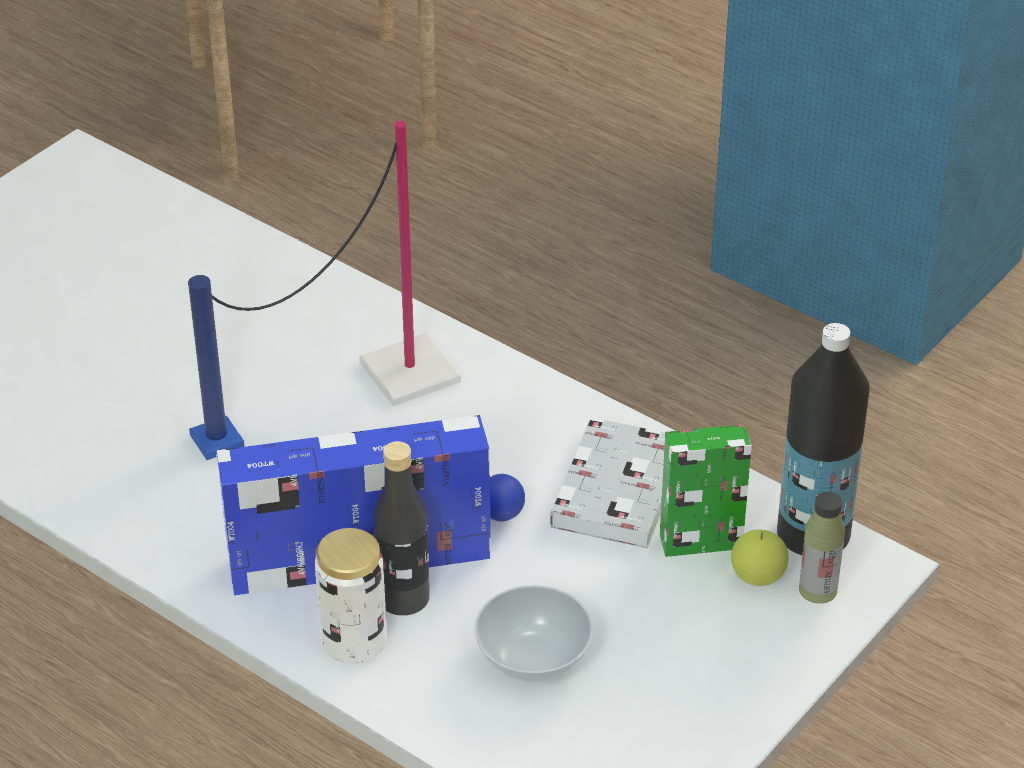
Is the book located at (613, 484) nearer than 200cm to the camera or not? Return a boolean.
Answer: false
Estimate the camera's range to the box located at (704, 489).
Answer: Close to 277cm.
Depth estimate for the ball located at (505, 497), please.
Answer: Depth: 284cm.
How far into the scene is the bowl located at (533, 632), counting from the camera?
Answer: Its depth is about 273cm.
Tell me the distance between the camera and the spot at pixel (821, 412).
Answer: The camera is 268cm from the spot at pixel (821, 412).
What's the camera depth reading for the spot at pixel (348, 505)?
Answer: 273cm.
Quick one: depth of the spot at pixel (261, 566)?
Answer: It's roughly 276cm from the lens.
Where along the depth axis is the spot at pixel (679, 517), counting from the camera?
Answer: Around 279cm.
